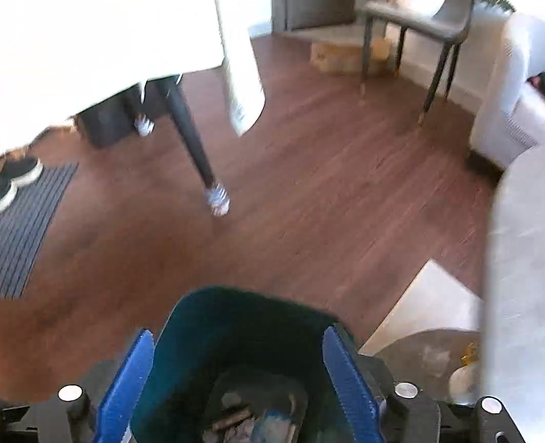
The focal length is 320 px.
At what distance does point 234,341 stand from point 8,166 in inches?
45.27

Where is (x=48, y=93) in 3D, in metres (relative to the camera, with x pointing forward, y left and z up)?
(0.316, 0.289, 0.180)

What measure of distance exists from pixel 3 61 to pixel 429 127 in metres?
1.373

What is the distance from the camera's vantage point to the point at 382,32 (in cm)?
150.6

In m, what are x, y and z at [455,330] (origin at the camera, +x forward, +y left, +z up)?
(0.479, -0.340, -0.187)

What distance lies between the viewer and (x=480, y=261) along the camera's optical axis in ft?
2.429

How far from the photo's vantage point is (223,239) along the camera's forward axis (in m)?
0.773

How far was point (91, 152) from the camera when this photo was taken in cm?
103.8

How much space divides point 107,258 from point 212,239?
280 mm

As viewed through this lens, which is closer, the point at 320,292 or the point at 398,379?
the point at 398,379

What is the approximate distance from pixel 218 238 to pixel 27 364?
583 mm

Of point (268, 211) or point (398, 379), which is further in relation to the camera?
point (268, 211)

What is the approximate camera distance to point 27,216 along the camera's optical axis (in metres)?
0.824

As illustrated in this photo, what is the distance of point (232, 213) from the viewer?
32.73 inches

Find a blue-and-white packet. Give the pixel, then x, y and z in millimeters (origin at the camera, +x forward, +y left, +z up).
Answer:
[272, 429], at (425, -8, -329)

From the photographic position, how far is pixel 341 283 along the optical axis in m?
0.698

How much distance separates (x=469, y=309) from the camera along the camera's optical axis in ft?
2.123

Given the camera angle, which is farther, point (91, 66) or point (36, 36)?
point (91, 66)
